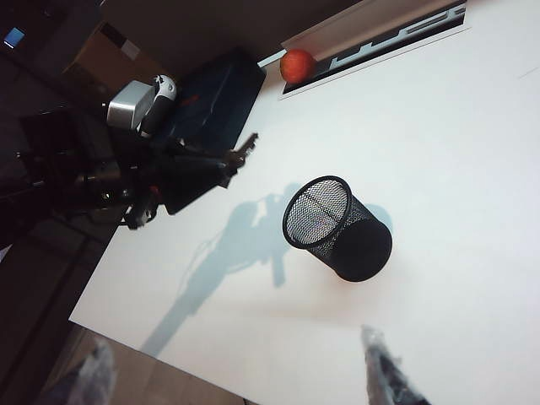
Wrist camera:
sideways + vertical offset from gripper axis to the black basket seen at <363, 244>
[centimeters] Shift 10.0 cm right and 17.7 cm down.
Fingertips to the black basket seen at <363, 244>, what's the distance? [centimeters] 34.0 cm in a straight line.
